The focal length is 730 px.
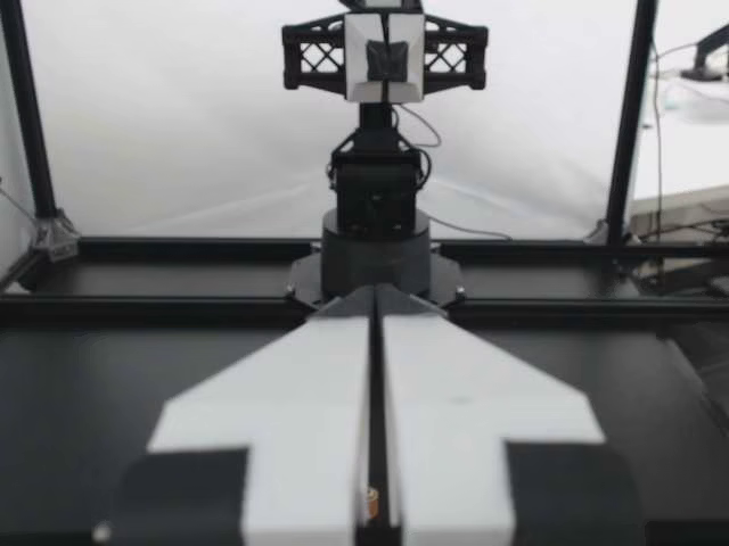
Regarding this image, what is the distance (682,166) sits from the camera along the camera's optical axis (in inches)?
46.73

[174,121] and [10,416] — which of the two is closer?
[10,416]

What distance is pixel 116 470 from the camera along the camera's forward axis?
56.7cm

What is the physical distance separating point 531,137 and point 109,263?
551mm

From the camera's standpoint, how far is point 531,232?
0.98 m

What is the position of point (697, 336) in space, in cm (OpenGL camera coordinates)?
(31.8, -6.9, -74.3)

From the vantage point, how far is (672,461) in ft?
1.90

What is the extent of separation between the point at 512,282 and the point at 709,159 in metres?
0.57

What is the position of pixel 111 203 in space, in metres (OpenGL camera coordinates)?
(-0.361, 0.087, -0.950)

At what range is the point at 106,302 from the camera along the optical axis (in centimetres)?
76.9

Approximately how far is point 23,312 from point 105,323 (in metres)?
0.09

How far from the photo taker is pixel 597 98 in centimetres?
89.6

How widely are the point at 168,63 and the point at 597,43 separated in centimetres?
51.7

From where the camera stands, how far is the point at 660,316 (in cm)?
77.1

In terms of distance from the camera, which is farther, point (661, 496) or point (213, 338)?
point (213, 338)

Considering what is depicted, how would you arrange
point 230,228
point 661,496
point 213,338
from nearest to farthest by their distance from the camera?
1. point 661,496
2. point 213,338
3. point 230,228

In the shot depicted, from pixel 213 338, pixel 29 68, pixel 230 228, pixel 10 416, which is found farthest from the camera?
pixel 230 228

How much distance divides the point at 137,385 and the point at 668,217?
75.9cm

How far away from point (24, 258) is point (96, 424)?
35.1 centimetres

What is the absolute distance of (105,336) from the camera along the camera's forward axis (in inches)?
29.19

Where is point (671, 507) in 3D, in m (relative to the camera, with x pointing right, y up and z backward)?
(0.209, -0.177, -0.535)

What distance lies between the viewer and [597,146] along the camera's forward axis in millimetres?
922

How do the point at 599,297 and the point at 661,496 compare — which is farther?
the point at 599,297
